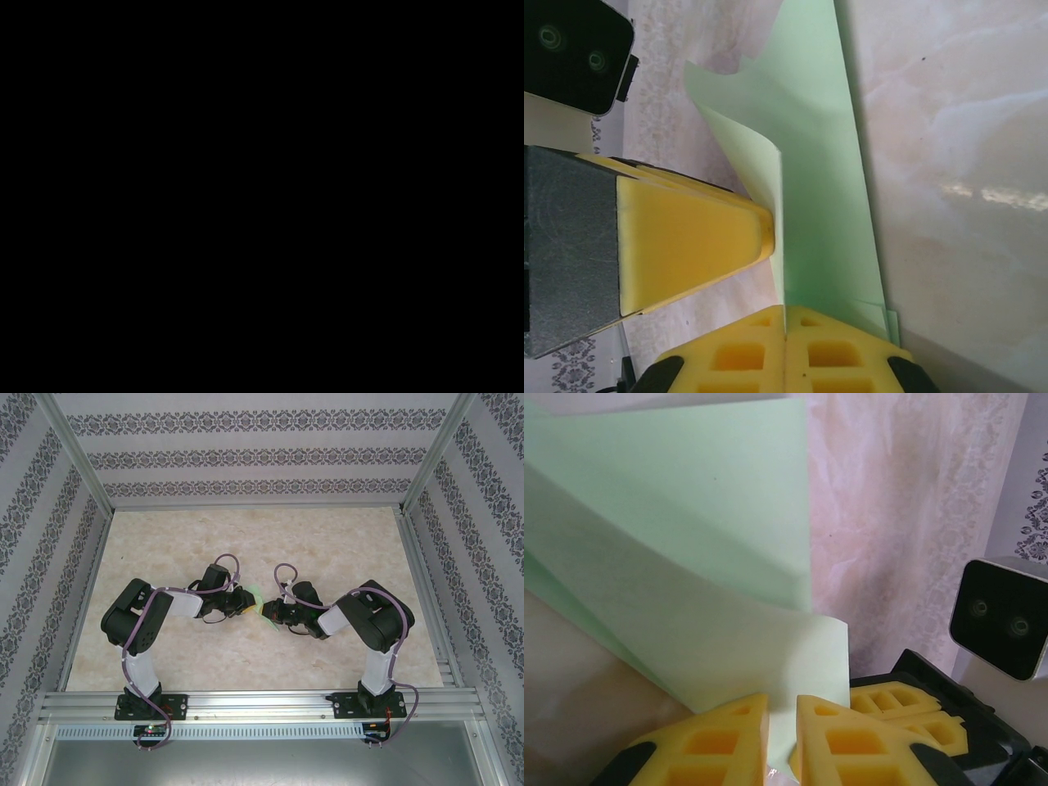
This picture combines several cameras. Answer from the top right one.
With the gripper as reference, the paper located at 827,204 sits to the right.
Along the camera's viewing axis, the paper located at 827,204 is 93 mm out.
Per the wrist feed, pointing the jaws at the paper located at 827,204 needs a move up.
